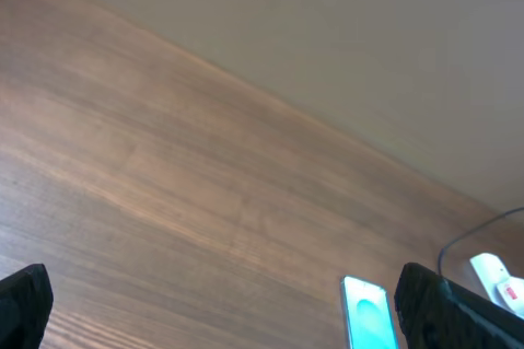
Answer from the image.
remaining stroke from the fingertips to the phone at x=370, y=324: 9.1 inches.
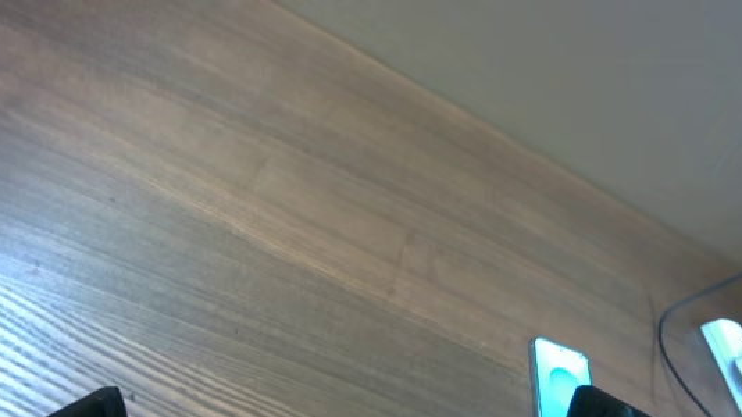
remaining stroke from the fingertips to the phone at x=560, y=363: 11.2 inches.
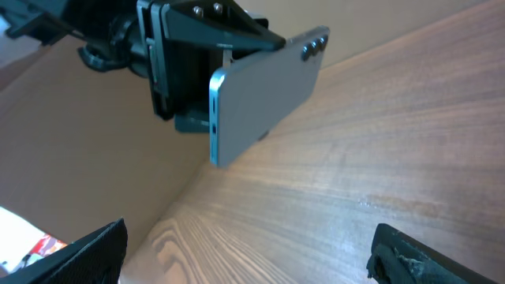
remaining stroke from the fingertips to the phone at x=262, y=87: 3.9 inches.
